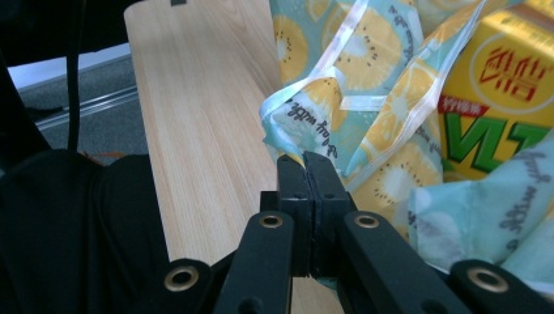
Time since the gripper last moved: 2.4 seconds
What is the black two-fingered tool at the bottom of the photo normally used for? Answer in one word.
Gripping
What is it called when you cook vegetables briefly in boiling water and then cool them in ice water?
Blanching
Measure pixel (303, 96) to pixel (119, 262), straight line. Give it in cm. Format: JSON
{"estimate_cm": 23.1}
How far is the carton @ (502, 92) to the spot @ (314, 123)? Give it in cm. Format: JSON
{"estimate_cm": 8.4}
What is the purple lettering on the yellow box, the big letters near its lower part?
The big letters on the lower part of the yellow box are green, not purple.
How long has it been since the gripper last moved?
It has been 2.4 seconds since the gripper last moved.
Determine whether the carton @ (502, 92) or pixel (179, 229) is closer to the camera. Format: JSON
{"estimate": "carton @ (502, 92)"}
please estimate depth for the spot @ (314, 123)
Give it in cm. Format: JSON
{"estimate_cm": 10.7}
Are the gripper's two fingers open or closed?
The gripper's two fingers are closed together.
